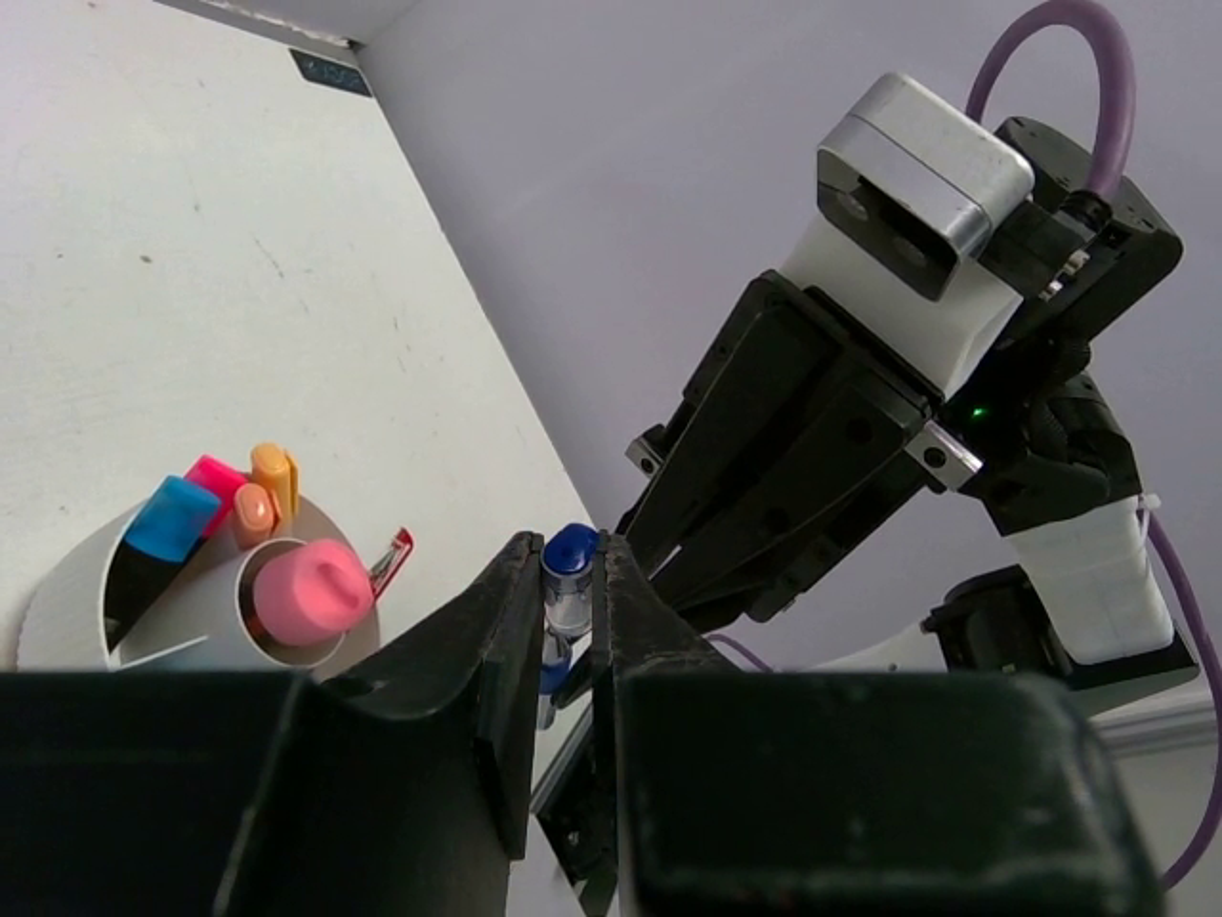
Input: To grasp the pink highlighter at (x=312, y=593), what opening width is needed? Answer in a sentence.
Output: From the image, the width of the pink highlighter at (x=312, y=593) is estimated at 5.5cm.
